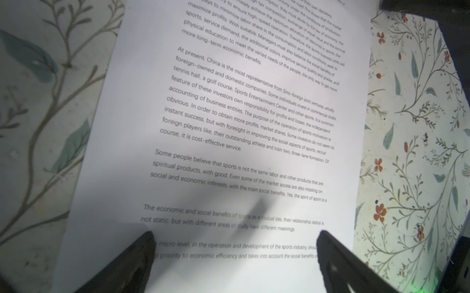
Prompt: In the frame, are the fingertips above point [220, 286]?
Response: Yes.

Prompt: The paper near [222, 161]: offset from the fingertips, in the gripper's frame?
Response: Left by 0.7 centimetres / up by 2.8 centimetres / forward by 3.7 centimetres.

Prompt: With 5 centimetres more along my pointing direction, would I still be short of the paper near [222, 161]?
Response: No.

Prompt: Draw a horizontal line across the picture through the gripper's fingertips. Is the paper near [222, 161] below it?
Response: No.

